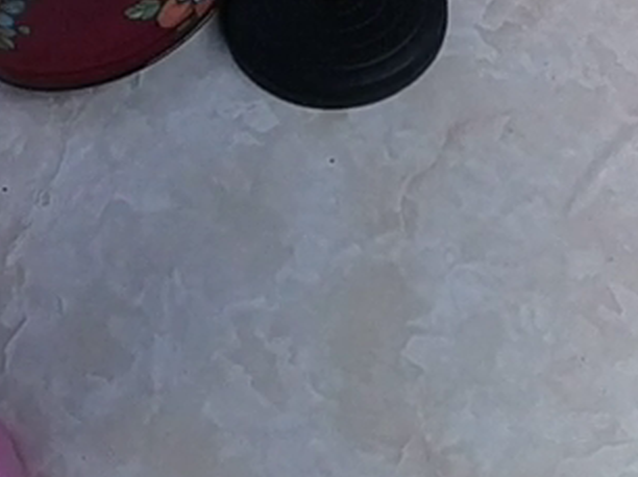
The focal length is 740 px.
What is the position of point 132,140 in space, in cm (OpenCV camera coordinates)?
(-8.9, -4.6, 34.1)

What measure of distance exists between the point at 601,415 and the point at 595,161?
0.12m

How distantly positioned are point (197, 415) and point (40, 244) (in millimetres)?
109

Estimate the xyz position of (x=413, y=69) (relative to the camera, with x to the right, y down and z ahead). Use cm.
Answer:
(4.4, -7.9, 33.8)

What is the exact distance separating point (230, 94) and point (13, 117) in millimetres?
112

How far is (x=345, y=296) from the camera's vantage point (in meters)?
0.31

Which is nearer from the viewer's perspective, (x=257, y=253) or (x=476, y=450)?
(x=476, y=450)

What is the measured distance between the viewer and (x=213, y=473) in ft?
0.97

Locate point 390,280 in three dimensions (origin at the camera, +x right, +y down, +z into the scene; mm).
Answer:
(31, 18, 316)

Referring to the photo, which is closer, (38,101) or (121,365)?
(121,365)

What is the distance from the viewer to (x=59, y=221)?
1.085 feet

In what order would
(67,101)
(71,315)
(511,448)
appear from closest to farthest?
(511,448) → (71,315) → (67,101)

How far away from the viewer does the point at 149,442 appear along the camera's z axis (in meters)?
0.30

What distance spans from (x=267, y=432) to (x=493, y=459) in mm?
94

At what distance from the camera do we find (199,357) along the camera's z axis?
1.016 ft

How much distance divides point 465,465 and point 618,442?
6.8 centimetres

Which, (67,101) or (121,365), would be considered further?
(67,101)

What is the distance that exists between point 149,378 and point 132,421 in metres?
0.02

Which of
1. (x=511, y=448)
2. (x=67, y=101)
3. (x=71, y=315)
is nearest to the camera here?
(x=511, y=448)

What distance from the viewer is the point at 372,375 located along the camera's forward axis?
0.998ft

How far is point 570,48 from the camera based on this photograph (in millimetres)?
347

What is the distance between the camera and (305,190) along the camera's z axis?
32.9 centimetres

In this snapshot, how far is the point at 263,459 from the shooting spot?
11.64 inches
